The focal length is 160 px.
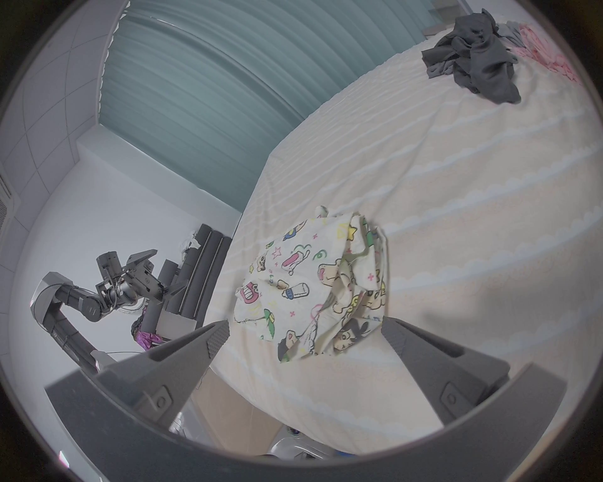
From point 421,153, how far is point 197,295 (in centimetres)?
221.1

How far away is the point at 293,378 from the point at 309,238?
20.2cm

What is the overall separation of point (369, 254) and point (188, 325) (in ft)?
7.48

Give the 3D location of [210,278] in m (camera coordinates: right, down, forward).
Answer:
(-1.146, 0.462, 1.868)

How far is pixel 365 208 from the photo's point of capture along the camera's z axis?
24.9 cm

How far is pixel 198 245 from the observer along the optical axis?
1.86 m

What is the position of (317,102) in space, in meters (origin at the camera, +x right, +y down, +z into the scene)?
(0.140, -1.191, 1.126)

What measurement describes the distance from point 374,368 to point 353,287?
0.297 feet

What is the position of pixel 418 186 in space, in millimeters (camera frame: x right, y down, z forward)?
(164, -77, 190)

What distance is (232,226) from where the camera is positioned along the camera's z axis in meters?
2.30

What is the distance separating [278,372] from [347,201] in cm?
30.9

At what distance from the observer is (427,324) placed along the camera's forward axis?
4.71 inches

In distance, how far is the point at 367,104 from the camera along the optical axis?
0.44m

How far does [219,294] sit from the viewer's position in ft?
1.85

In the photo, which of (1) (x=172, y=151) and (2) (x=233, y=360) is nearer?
(2) (x=233, y=360)

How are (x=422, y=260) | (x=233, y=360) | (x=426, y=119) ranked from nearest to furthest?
(x=422, y=260), (x=426, y=119), (x=233, y=360)

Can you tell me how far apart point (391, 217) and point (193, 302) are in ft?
6.99

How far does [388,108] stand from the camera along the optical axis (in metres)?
0.33

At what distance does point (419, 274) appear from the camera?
5.89 inches

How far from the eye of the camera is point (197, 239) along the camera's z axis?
188.9 centimetres

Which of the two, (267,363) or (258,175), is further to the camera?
(258,175)

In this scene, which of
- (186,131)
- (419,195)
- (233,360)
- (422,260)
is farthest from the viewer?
(186,131)

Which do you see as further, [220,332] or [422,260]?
[422,260]
